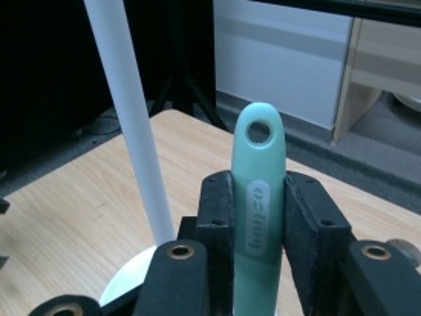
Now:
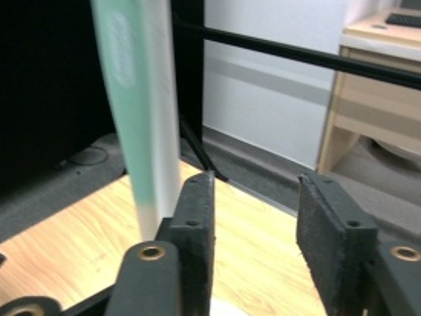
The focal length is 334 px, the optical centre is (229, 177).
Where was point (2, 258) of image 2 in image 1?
[6, 204]
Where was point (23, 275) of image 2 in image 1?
[29, 222]
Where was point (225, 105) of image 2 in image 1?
[238, 67]
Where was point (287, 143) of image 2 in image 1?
[302, 103]
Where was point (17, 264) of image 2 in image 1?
[24, 213]
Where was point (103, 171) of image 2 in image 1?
hidden
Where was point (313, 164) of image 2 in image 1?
[329, 125]
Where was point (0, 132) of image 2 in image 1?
[15, 102]
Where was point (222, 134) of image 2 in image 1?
[236, 98]
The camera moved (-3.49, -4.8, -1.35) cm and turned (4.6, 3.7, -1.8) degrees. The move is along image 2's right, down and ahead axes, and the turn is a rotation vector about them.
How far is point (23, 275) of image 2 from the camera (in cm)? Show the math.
In image 1: (29, 222)
Lens distortion: small
Without the rotation = (29, 222) rotated by (-4.6, -3.7, 1.8) degrees = (-6, 245)
Shift in y = 245 - 275 = -30 px
Pixels from centre = 245 - 177 = 68 px
Depth = (focal length * move down - pixels from centre * move ahead) / shift = (334 * (-4.8) - 68 * (-1.35)) / (-30) = (-1603.2 - (-91.8)) / (-30) = -1511.4 / (-30) = 50.4 cm
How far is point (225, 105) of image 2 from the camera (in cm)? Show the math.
In image 1: (238, 67)
Lens distortion: small
Without the rotation = (238, 67) rotated by (-4.6, -3.7, 1.8) degrees = (219, 96)
Shift in y = 96 - 105 = -9 px, too small to triangulate
Depth by eye ≈ 182.2 cm
